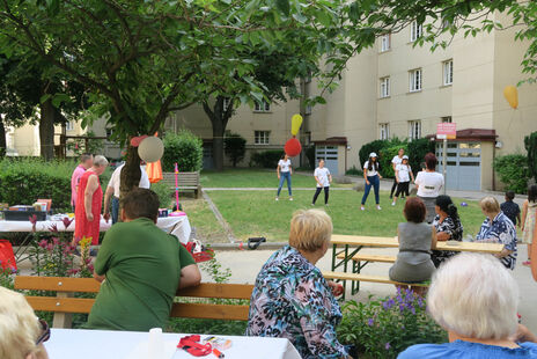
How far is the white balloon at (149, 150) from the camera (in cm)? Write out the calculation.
Edges: (151, 135), (151, 162)
True size: about 26.2 cm
Apparent size = 162 - 135 = 27 px
Focal length: about 520 px
Distance from the camera = focal length * true size / apparent size = 520 * 26.2 / 27 = 504.6 cm
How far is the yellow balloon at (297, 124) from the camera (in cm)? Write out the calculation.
Edges: (297, 113), (296, 136)
True size: about 29.5 cm
Apparent size = sqrt((297 - 296)^2 + (136 - 113)^2) = 23 px
Distance from the camera = focal length * true size / apparent size = 520 * 29.5 / 23 = 667.0 cm
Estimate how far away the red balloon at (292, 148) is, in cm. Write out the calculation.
Edges: (292, 137), (292, 157)
True size: about 27.8 cm
Apparent size = 157 - 137 = 20 px
Distance from the camera = focal length * true size / apparent size = 520 * 27.8 / 20 = 722.8 cm
